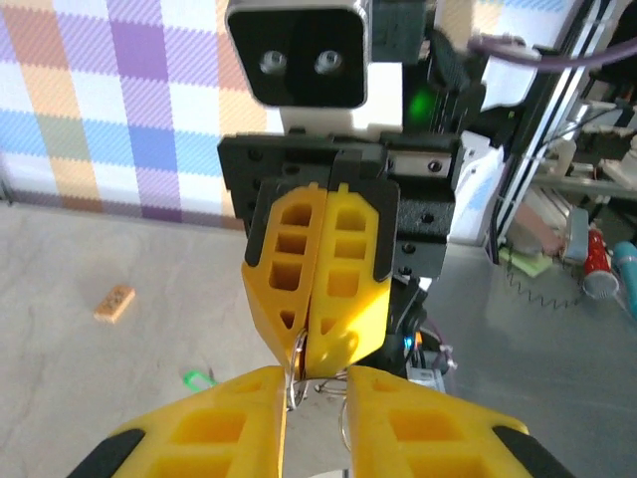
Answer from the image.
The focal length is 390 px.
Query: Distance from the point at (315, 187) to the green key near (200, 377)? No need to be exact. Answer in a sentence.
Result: From the green key near (200, 377) to the point at (315, 187) it is 0.44 m.
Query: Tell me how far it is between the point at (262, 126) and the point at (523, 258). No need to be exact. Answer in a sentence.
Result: The point at (262, 126) and the point at (523, 258) are 0.57 m apart.
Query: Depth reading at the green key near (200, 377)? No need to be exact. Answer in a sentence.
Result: Seen from the camera, the green key near (200, 377) lies at a depth of 0.50 m.
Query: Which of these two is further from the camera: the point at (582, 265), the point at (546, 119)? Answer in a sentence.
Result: Of the point at (582, 265) and the point at (546, 119), the one sitting further away is the point at (582, 265).
